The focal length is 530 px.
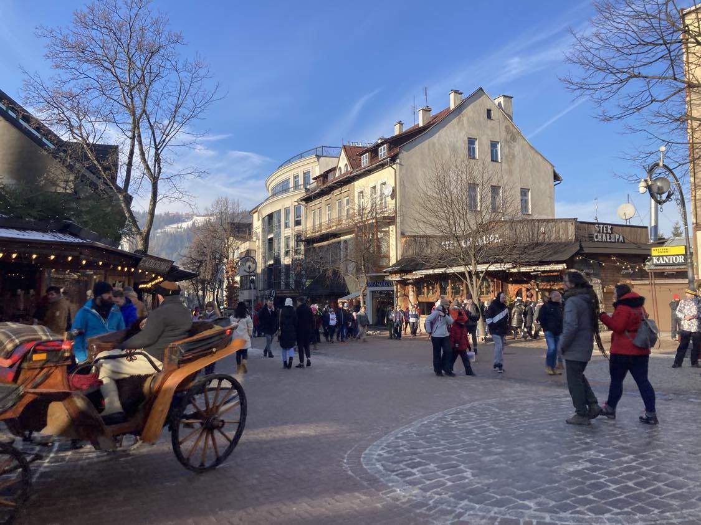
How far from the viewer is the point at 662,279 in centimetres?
2386

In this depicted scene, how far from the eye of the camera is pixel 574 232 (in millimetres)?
24188

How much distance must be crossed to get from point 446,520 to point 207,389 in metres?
2.67

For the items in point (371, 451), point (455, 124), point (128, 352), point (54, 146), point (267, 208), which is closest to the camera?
point (128, 352)

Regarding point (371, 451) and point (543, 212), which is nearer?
point (371, 451)

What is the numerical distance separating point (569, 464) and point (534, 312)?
57.8 ft

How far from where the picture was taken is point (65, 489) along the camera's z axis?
475 cm

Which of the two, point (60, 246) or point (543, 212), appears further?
point (543, 212)

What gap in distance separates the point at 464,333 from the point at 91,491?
8611 millimetres

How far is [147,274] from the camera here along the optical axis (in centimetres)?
1872

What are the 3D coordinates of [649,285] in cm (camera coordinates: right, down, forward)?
(1310, 101, 2316)

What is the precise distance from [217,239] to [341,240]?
20556mm

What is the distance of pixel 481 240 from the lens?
2362cm

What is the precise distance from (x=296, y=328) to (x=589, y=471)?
9.65 m

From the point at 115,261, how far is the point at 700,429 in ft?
38.9

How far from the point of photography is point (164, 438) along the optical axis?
664 centimetres

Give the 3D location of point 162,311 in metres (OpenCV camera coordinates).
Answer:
(-1.88, 0.49, 5.29)

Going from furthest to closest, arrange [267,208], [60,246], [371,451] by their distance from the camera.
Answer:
[267,208], [60,246], [371,451]

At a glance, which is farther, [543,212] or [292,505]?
[543,212]

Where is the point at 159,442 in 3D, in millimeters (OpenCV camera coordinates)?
(-2326, 2190, 6426)

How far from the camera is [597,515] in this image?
13.1 feet

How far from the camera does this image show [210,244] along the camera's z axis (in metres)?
54.8

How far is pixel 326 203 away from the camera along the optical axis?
43.5 m
